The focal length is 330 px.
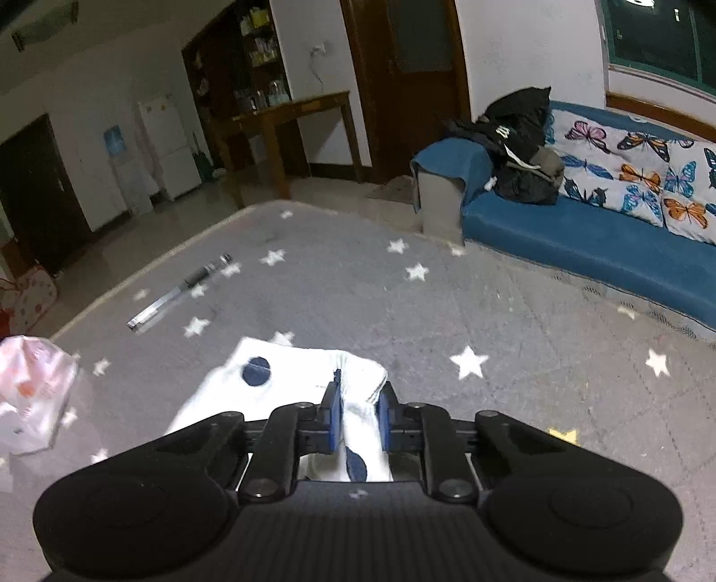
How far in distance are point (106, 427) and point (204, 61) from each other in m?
4.627

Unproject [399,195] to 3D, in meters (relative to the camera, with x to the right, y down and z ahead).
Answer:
(0.280, -0.781, 2.160)

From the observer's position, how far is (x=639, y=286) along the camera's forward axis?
700 millimetres

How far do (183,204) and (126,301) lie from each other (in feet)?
11.885

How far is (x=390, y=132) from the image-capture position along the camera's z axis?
2.220 meters

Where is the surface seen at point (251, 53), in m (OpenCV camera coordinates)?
(-1.119, -2.670, 2.558)

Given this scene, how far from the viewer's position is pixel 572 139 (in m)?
1.094

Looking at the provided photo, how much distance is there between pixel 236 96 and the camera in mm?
3212

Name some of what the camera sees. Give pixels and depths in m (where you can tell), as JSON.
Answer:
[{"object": "blue sofa", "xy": [581, 241], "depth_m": 0.838}, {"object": "pen", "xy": [178, 293], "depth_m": 0.323}, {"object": "white fabric", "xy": [286, 384]}]

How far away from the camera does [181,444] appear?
0.065m

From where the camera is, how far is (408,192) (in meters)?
2.175

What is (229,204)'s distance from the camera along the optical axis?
9.149 ft

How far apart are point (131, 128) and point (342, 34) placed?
3175 mm

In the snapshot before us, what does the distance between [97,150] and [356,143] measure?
3525mm

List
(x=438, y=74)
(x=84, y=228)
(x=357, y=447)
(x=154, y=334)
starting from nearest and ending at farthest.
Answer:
(x=357, y=447) < (x=154, y=334) < (x=438, y=74) < (x=84, y=228)

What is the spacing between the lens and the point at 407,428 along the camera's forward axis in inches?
3.59

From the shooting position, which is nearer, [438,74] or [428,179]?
[428,179]

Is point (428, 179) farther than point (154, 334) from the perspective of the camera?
Yes
